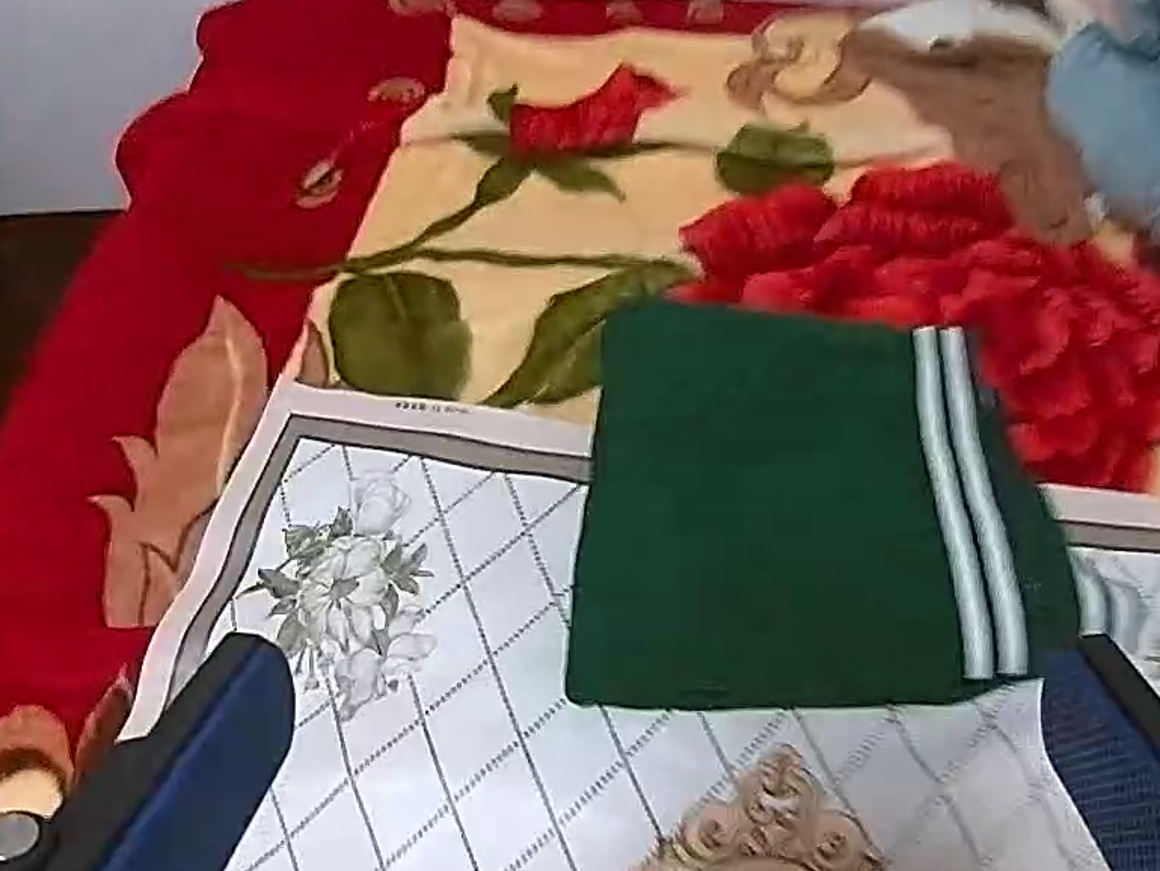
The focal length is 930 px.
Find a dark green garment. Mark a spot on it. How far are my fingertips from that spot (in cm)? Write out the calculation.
Where the fingertips would meet: at (663, 611), depth ≈ 13.1 cm
Dark green garment: at (809, 501), depth ≈ 56.6 cm
Ahead = object depth − fingertip depth = 56.6 − 13.1 = 43.5 cm
Right of the fingertips ≈ 9.0 cm
Down from the fingertips ≈ 4.7 cm
Distance = √(ahead² + right² + down²) = √(43.5² + 9.0² + 4.7²) = 44.7 cm
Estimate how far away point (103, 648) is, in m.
0.55
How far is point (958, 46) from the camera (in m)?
0.93
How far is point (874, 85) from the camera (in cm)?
94.8
